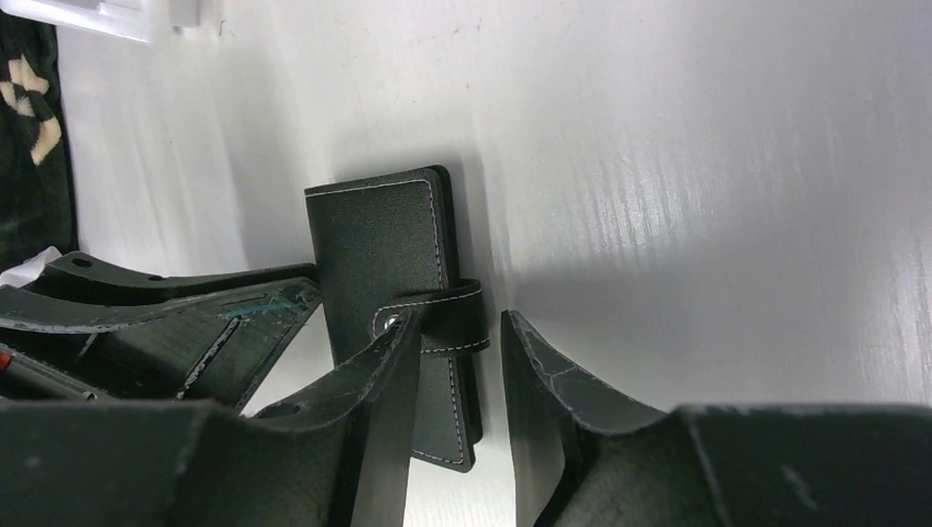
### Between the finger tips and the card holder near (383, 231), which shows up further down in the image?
the finger tips

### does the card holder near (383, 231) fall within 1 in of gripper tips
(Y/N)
N

